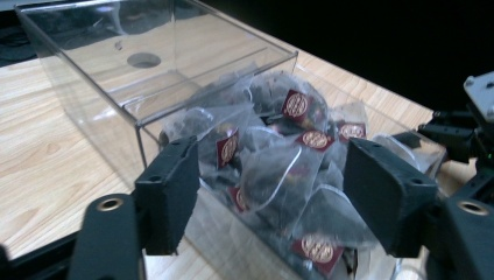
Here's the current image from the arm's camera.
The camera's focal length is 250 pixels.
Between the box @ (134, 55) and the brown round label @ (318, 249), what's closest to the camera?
the brown round label
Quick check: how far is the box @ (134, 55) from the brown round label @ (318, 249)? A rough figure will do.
12 inches
